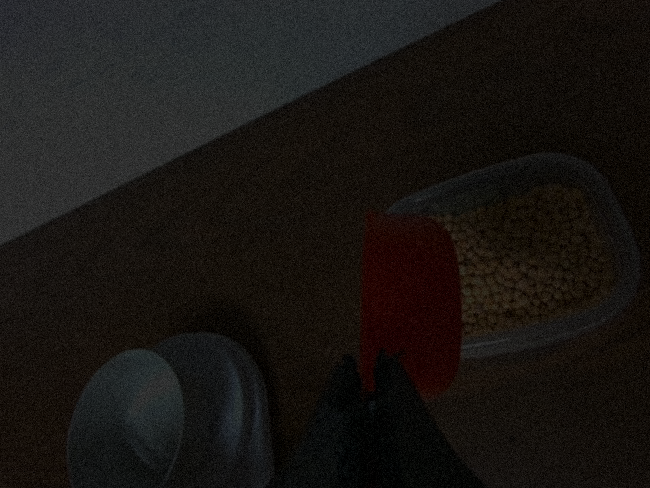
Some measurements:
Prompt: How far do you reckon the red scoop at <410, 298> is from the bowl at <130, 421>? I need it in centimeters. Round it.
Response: 38 cm

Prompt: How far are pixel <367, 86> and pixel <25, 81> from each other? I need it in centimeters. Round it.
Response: 33 cm

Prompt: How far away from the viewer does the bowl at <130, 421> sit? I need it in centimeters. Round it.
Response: 40 cm

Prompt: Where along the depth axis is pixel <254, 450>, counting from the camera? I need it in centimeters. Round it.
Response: 36 cm

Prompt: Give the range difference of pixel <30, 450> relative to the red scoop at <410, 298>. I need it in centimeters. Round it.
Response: 40 cm

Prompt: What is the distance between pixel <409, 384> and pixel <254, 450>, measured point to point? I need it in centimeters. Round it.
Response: 32 cm

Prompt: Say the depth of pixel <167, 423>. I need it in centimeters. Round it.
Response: 39 cm

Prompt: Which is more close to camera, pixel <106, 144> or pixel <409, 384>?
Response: pixel <409, 384>

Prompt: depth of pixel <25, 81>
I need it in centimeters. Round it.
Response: 44 cm

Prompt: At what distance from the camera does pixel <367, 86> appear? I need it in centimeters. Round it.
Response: 47 cm

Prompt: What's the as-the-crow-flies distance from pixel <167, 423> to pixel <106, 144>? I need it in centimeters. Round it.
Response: 32 cm

